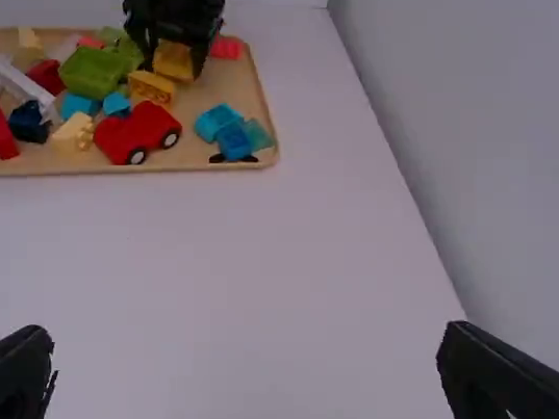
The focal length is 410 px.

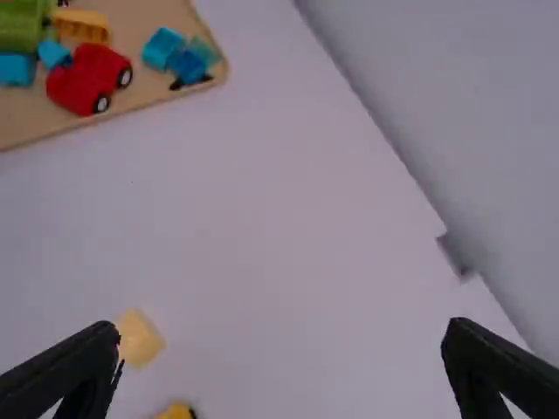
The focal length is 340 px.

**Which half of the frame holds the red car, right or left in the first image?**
left

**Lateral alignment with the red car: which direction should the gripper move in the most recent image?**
left

